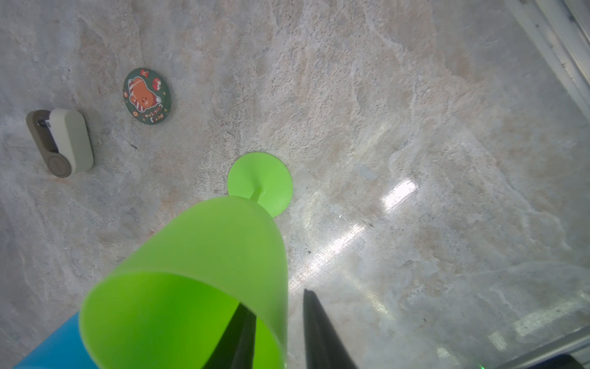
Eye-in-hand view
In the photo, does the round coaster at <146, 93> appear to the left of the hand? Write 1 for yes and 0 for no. 1
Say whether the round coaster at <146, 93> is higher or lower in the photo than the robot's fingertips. higher
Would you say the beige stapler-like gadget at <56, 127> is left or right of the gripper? left
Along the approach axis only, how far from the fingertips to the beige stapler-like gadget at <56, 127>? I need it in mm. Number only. 151
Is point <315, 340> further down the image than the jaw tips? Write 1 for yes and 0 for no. 1
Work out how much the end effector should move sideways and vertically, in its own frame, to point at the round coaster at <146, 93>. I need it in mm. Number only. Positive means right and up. (-128, 71)
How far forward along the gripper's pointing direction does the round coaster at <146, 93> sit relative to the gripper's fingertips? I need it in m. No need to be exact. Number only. 0.16
